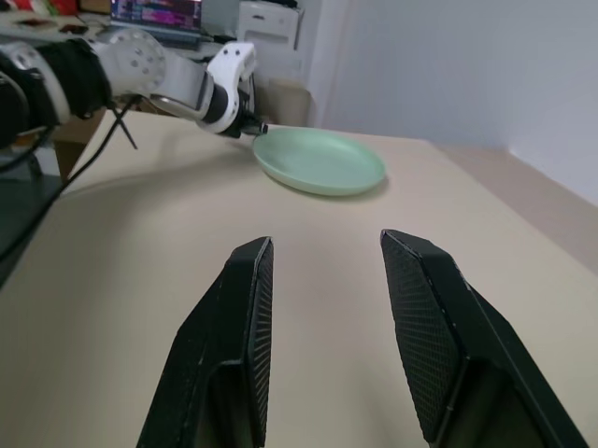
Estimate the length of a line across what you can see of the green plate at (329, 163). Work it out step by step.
True size ~ 19.4 cm
Opposite edges: (254, 151), (384, 173)
Size in the image = sqrt((384 - 254)**2 + (173 - 151)**2) = 132 px
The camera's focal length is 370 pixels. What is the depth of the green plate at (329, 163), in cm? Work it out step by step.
Depth = focal length * true size / size in the image = 370 * 19.4 / 132 = 54.4 cm
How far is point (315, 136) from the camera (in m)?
0.614
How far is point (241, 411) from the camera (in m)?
0.061
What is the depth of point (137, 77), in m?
0.353
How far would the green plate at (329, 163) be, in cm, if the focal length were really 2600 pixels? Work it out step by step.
Depth = focal length * true size / size in the image = 2600 * 19.4 / 132 = 382.1 cm
